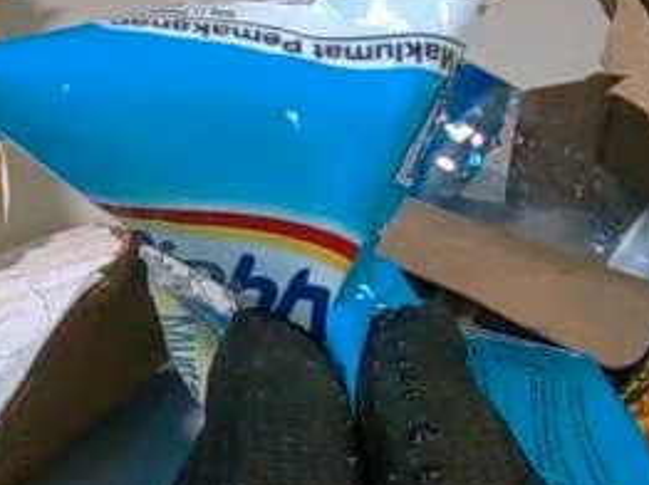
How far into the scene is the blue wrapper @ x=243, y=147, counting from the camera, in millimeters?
approximately 103 mm
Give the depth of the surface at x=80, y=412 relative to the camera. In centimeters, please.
approximately 21 cm
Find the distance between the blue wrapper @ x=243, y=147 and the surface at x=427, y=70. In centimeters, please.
approximately 2 cm
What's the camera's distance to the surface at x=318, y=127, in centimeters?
approximately 10 cm
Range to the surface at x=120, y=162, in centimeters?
approximately 11 cm
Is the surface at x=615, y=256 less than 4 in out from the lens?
no
